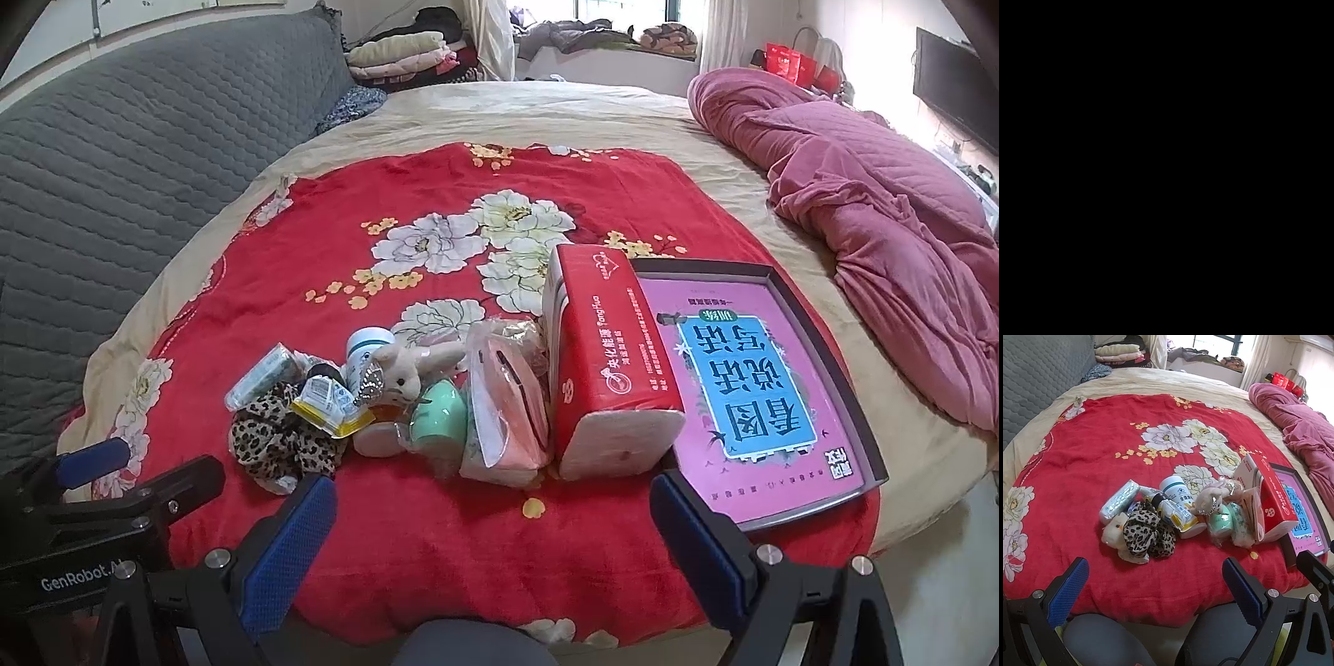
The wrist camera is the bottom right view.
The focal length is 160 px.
Checking: how far is the silver pack near column 1119, row 501 from my camera right now?
1. 109 mm
2. 236 mm
3. 512 mm
2
Work out how far the white plush near column 1114, row 530 is from the camera's viewpoint.
1. 218 mm
2. 889 mm
3. 108 mm
4. 440 mm
1
If you measured from the camera, would the bottle near column 1180, row 499 or the bed near column 1134, row 380 be closer?
1. the bed
2. the bottle
2
